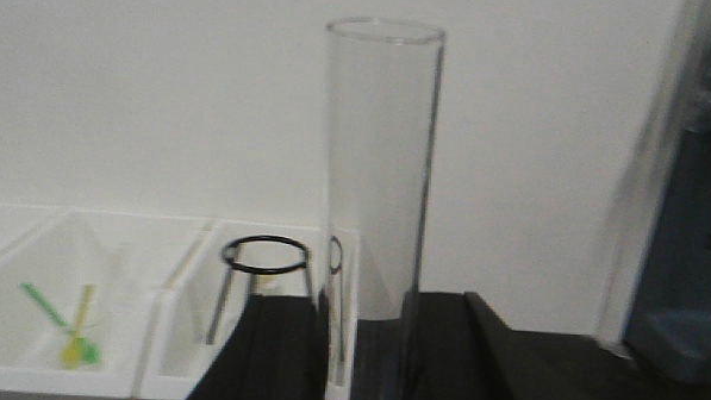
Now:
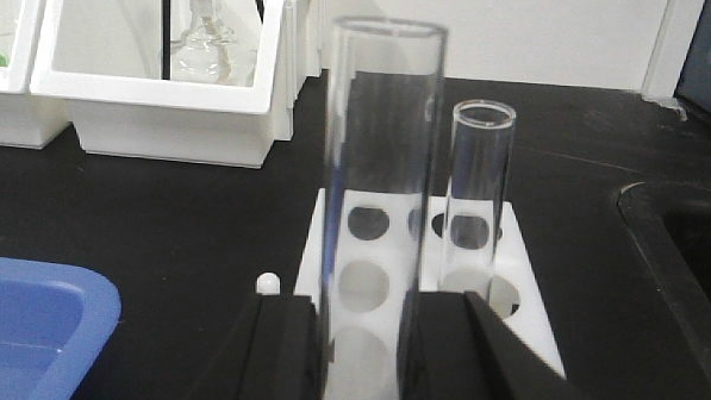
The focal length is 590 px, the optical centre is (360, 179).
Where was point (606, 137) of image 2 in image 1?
[582, 392]
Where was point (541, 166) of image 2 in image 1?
out of view
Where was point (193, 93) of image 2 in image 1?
hidden
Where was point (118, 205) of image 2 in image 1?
out of view
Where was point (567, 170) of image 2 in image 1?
out of view
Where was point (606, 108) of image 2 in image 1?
[574, 358]
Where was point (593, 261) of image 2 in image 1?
out of view
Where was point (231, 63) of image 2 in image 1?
hidden
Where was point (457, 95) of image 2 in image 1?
hidden
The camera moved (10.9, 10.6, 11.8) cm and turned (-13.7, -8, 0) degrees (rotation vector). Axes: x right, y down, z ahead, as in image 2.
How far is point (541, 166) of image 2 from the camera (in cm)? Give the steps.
Same point in image 1: out of view, so can't triangulate
Depth ≈ 43.9 cm
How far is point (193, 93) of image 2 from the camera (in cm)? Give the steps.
Same point in image 1: hidden, so can't triangulate
Depth ≈ 37.1 cm
